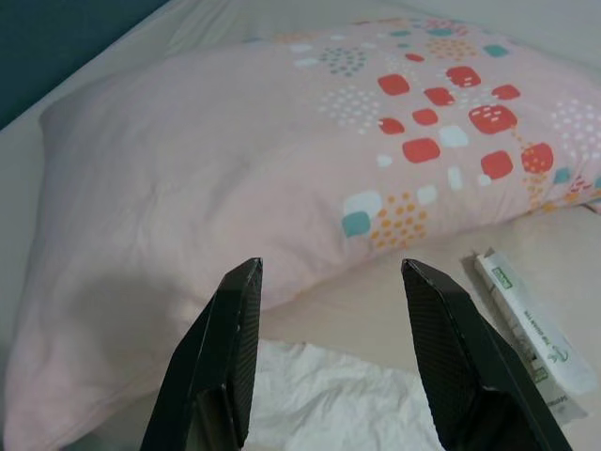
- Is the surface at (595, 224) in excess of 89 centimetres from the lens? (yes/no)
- no
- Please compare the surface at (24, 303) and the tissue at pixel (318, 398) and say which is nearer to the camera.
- the surface at (24, 303)
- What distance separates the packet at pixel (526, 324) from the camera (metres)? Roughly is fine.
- roughly 0.32 metres
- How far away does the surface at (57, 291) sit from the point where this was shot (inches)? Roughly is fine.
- roughly 9 inches
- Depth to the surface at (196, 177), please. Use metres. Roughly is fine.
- roughly 0.27 metres
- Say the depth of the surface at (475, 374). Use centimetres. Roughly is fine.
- roughly 7 centimetres
